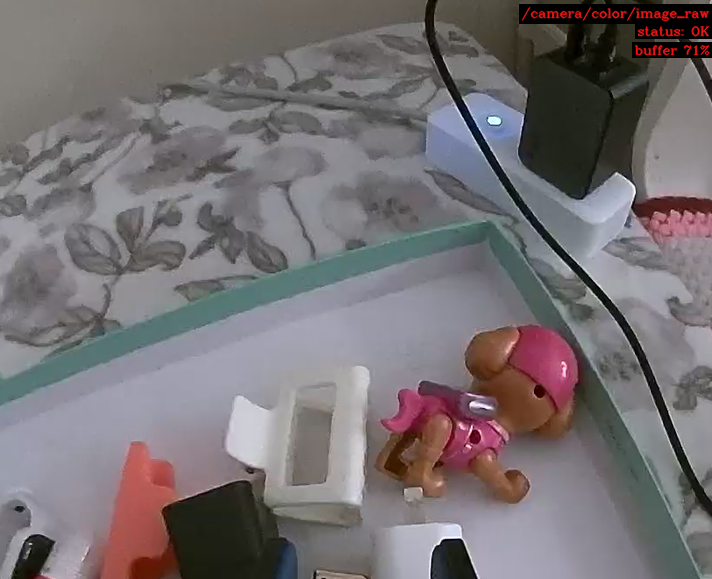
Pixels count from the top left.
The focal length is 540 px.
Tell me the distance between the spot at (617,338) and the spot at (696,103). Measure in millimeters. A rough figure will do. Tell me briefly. 154 millimeters or so.
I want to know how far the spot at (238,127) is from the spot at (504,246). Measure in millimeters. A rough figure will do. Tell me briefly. Roughly 211 millimeters in a straight line.
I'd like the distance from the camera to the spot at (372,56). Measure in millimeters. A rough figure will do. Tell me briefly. 408 millimeters or so.
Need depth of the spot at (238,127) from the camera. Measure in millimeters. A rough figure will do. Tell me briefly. It's about 354 millimeters away.
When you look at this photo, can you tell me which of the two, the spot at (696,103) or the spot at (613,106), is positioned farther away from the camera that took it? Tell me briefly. The spot at (696,103) is more distant.
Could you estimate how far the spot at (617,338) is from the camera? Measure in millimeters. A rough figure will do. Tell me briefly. 224 millimeters from the camera.
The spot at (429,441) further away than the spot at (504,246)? no
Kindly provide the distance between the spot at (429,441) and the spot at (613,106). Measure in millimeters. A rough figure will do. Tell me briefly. I get 155 millimeters.
